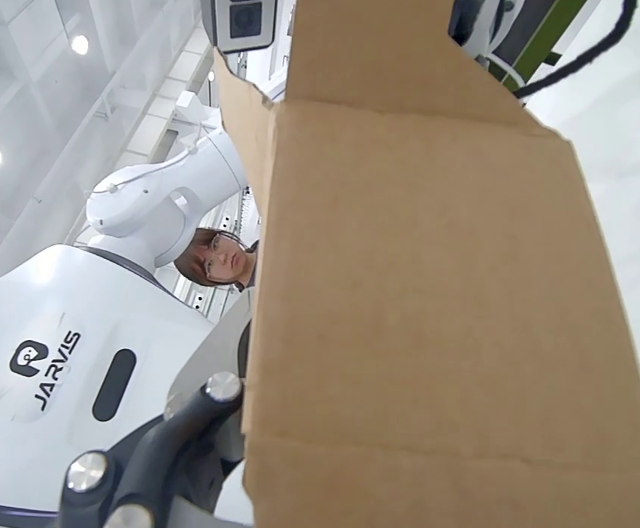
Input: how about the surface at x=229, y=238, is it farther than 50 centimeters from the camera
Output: Yes.
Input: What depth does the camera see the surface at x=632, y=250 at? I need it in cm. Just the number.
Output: 33.5
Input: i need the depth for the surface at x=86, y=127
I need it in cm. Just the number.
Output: 453.4
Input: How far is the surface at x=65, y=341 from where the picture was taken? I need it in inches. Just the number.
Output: 11.8
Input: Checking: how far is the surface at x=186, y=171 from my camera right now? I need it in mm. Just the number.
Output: 450
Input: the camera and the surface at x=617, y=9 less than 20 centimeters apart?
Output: No.
